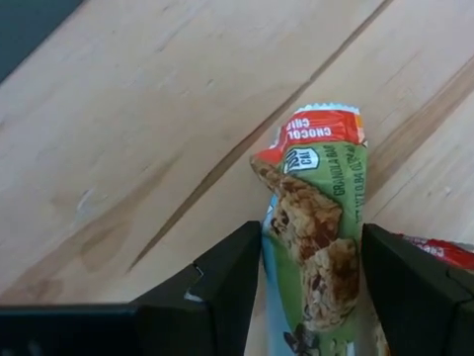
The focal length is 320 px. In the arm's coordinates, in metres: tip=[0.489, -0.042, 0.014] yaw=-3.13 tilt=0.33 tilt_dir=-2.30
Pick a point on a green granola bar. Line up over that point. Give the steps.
Green granola bar: pixel (315, 232)
Spot straight below the gripper: (310, 236)
Gap right in the picture ≈ -0.004 m
Gap up in the picture ≈ 0.006 m
Picture right, in the arm's axes = (cos(yaw), sin(yaw)) = (cos(-3.13), sin(-3.13)) = (-1.000, -0.012)
Picture up, in the arm's axes = (-sin(yaw), cos(yaw)) = (0.012, -1.000)
Move = gap right × picture right + gap up × picture up = -0.004 × (-1.000, -0.012) + 0.006 × (0.012, -1.000) = (0.004, -0.006) m
New position = tip + move = (0.489, -0.042) + (0.004, -0.006) = (0.493, -0.048) m
Distance to move = √(0.004² + (-0.006)²) = 0.007 m
Already lined up (within 0.02 m)? 0.007 < 0.02, so yes
